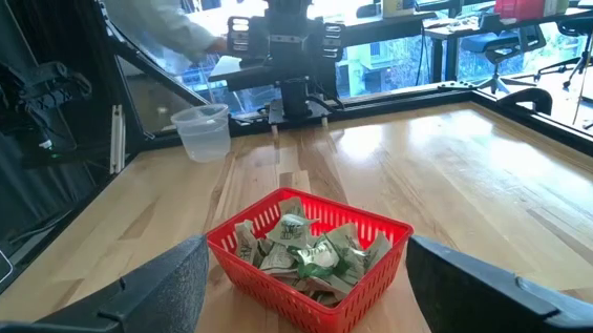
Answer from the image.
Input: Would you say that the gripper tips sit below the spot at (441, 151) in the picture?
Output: Yes.
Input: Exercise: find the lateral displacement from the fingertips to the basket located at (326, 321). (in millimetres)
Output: Right: 21 mm.
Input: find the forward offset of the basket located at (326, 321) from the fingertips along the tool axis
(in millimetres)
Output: 88 mm.
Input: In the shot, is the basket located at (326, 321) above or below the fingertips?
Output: Below.
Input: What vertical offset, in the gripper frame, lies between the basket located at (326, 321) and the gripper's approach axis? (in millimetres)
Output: Down: 108 mm.
